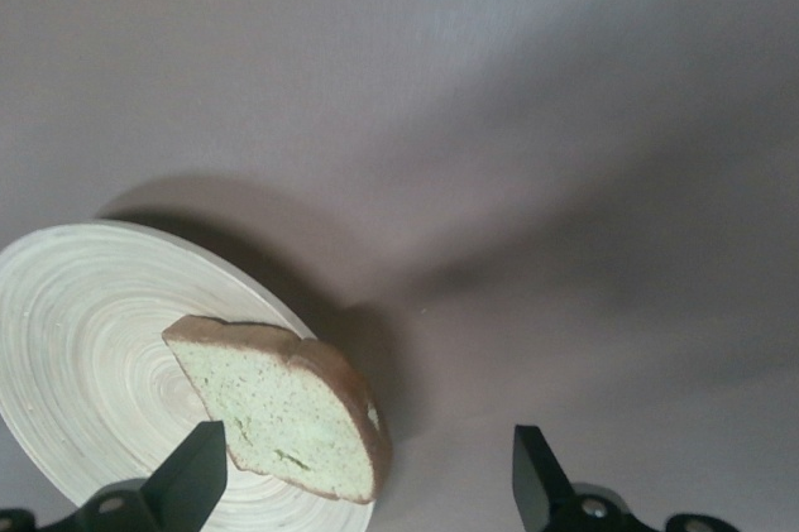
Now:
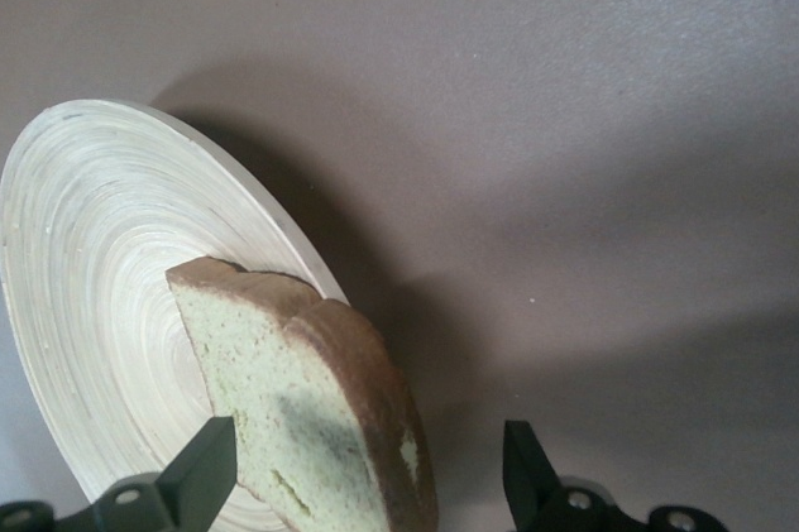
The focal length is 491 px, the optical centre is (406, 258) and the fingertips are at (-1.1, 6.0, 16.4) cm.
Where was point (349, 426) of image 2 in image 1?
[337, 409]
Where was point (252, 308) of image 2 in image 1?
[258, 353]
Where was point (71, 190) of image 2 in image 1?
[52, 281]
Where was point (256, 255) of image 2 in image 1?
[237, 312]
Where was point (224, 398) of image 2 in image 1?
[224, 412]
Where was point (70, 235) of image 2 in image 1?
[48, 315]
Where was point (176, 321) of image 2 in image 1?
[161, 364]
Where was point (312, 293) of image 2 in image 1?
[293, 336]
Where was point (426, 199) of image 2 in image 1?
[351, 259]
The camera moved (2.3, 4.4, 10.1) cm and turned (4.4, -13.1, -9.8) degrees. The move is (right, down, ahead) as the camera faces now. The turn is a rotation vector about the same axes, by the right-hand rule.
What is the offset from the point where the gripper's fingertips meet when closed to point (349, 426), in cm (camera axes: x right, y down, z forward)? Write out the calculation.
In image 1: (337, 409)
Lens distortion: small
With the camera's turn undone = (337, 409) rotated by (-4.4, 13.1, 9.8) degrees = (421, 445)
Parallax in x = 421 − 349 = 72 px
Pixels from centre = 421 − 406 = 15 px
Depth = (focal length × move right − pixels from centre × move ahead) ÷ parallax = (491 × 2.3 − 15 × 10.1) ÷ 72 = (1129.3 − 151.5) ÷ 72 = 977.8 ÷ 72 = 13.6 cm
Right of the camera = (x − centre x) × depth ÷ focal length = (349 − 406) × 13.6 ÷ 491 = -1.6 cm
Down from the camera = (y − centre y) × depth ÷ focal length = (426 − 258) × 13.6 ÷ 491 = 4.7 cm
Offset = (right, down, depth) − fingertips = (-1.6, 4.7, 13.6) − (-1.1, 6.0, 16.4) = (-0.5, -1.3, -2.8) cm
Between the fingers? maybe
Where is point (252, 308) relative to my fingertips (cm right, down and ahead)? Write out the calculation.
In image 1: (258, 353)
Lens distortion: small
With the camera's turn undone = (258, 353) rotated by (-4.4, 13.1, 9.8) degrees = (356, 371)
Parallax in x = 356 − 252 = 104 px
Pixels from centre = 356 − 406 = -50 px
Depth = (focal length × move right − pixels from centre × move ahead) ÷ parallax = (491 × 2.3 − (-50) × 10.1) ÷ 104 = (1129.3 − (-505)) ÷ 104 = 1634.3 ÷ 104 = 15.7 cm
Right of the camera = (x − centre x) × depth ÷ focal length = (252 − 406) × 15.7 ÷ 491 = -4.9 cm
Down from the camera = (y − centre y) × depth ÷ focal length = (308 − 258) × 15.7 ÷ 491 = 1.6 cm
Offset = (right, down, depth) − fingertips = (-4.9, 1.6, 15.7) − (-1.1, 6.0, 16.4) = (-3.8, -4.4, -0.7) cm
Between the fingers? no
